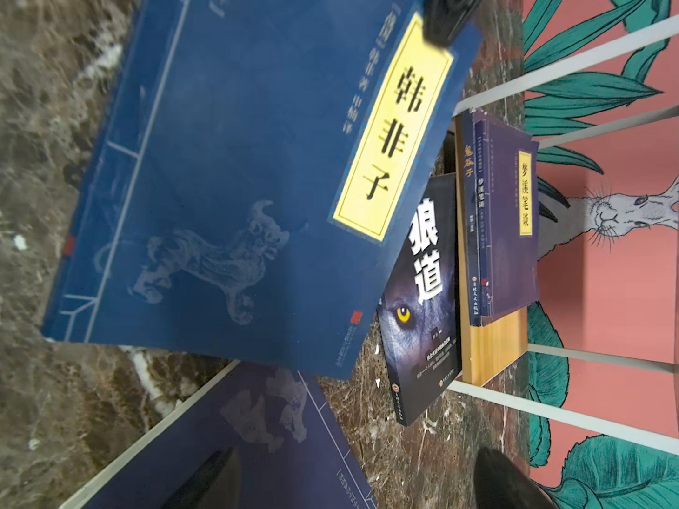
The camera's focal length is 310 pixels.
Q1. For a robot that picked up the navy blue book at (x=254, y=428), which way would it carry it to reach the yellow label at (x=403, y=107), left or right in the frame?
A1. Right.

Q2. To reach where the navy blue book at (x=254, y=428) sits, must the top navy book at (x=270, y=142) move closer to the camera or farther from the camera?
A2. Farther.

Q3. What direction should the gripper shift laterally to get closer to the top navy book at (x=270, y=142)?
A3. Left.

